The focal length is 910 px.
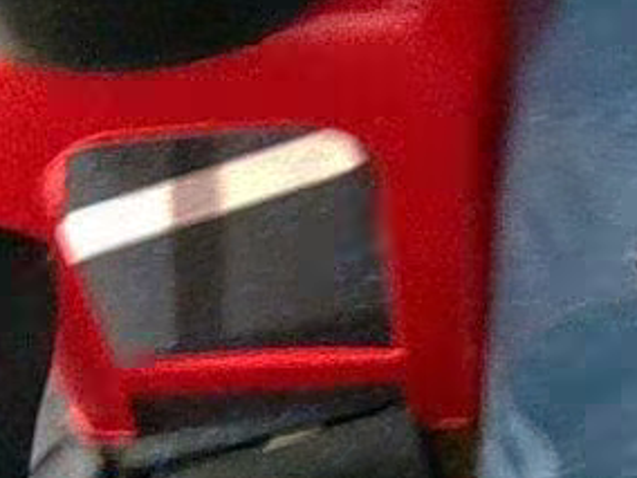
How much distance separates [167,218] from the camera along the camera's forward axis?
837 mm

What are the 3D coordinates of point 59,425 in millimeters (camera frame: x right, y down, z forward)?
(-217, 155, 735)

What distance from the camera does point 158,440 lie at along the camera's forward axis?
0.741 m

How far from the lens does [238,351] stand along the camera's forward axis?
2.508 ft

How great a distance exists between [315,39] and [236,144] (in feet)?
1.621

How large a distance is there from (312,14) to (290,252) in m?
0.442

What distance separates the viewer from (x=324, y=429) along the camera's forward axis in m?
0.719

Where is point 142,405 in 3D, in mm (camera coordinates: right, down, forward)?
(-151, 141, 756)

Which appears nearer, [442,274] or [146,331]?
[442,274]

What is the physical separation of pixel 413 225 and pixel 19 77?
211 millimetres

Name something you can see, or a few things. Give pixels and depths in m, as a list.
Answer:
- red stool (285, 162): 0.840 m

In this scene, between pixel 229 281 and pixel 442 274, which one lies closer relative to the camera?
pixel 442 274

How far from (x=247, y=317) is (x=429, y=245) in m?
0.315

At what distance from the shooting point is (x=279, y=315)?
0.776 metres

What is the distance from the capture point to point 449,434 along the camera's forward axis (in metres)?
0.690

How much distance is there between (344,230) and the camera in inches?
31.53

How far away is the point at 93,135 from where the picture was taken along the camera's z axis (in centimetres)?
41.4
